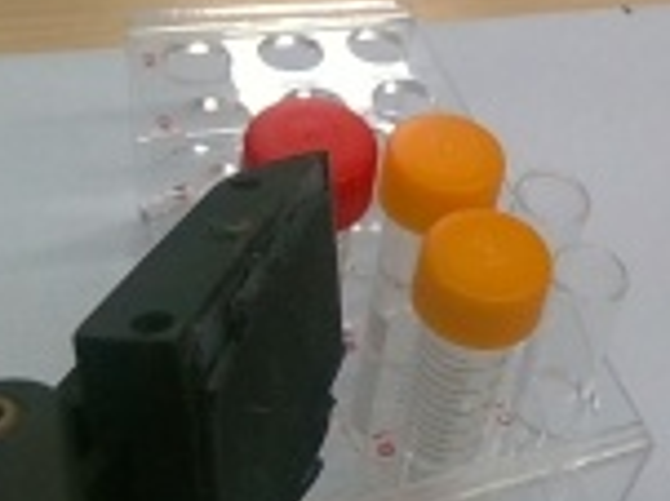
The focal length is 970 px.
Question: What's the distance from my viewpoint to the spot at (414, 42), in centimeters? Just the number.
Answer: 27.2

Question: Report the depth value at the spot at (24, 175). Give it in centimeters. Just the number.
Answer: 32.7

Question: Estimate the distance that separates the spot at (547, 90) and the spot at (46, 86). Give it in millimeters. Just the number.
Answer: 182

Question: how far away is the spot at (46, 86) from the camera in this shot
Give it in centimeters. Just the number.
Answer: 35.8

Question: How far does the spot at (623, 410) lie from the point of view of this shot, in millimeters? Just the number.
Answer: 189

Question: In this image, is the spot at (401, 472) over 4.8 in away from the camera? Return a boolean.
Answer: True

